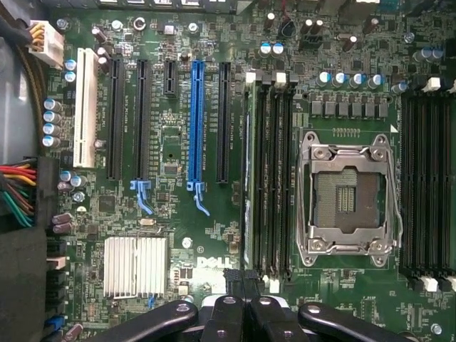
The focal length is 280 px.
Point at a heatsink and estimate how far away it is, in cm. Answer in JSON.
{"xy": [136, 264], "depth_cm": 20.3}
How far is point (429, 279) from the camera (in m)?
0.20
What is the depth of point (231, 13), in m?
0.22
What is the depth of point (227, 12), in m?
0.22
